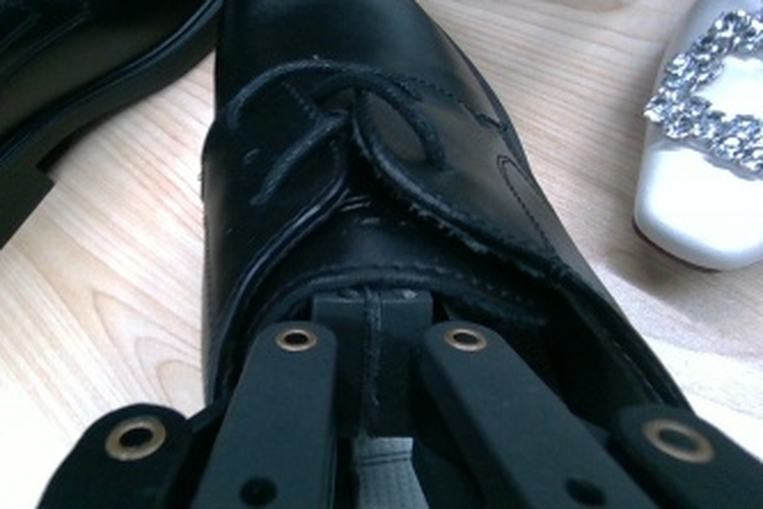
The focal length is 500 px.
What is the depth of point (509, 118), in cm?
19.3
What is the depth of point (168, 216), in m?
0.216
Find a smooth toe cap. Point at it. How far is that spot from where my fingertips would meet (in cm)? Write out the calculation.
Where the fingertips would meet: at (349, 262), depth ~ 11.2 cm
Smooth toe cap: at (718, 216), depth ~ 13.4 cm
Forward = object depth - fingertip depth = 13.4 - 11.2 = 2.2 cm
Right of the fingertips ~ 10.2 cm
Down from the fingertips ~ -1.1 cm
Total distance = sqrt(forward**2 + right**2 + down**2) = sqrt(2.2**2 + 10.2**2 + (-1.1)**2) = 10.5 cm
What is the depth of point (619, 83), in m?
0.188
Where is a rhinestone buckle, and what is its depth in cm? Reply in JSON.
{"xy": [752, 145], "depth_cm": 13.2}
